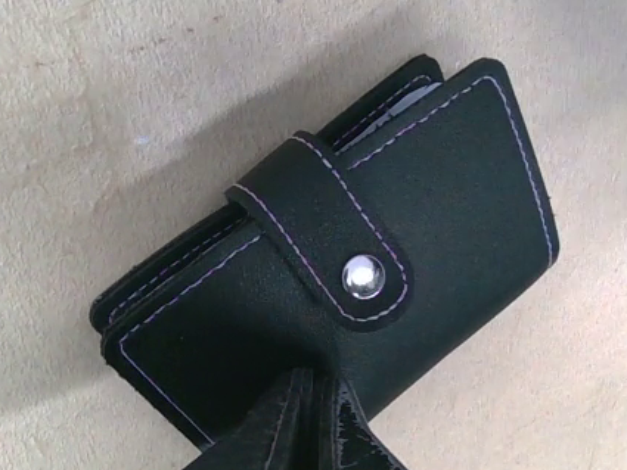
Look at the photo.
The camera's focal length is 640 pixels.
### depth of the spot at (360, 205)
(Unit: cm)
13.5 centimetres

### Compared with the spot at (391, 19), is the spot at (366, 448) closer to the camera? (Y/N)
Y

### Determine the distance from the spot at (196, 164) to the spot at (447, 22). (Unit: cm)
7.3 centimetres

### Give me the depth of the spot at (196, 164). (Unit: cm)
14.6 centimetres

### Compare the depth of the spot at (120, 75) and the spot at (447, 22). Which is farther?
the spot at (447, 22)

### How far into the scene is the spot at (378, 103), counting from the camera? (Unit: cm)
15.8 centimetres

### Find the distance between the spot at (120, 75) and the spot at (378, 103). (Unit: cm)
6.1 centimetres

